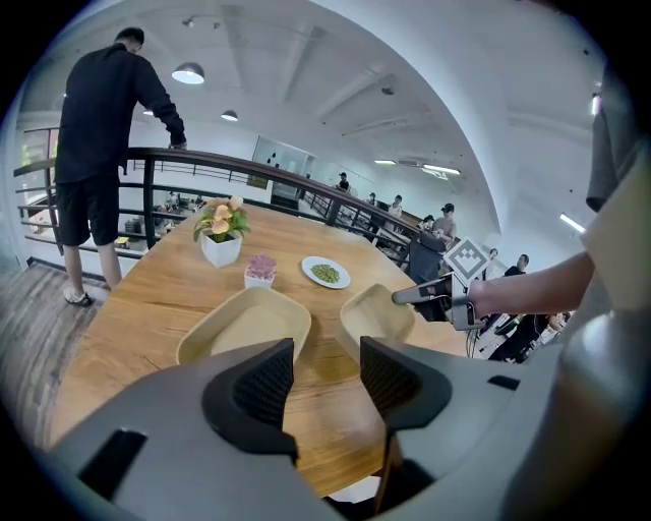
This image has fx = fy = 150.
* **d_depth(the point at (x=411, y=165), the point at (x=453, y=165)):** 106 centimeters
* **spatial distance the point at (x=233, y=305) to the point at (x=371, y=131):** 589 centimeters
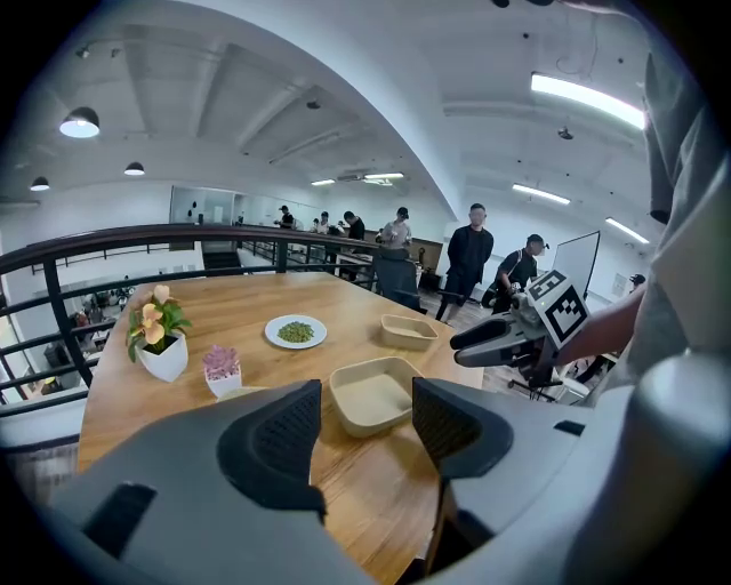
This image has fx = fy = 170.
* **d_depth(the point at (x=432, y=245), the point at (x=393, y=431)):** 430 centimeters
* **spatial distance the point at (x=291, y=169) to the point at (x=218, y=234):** 622 centimeters
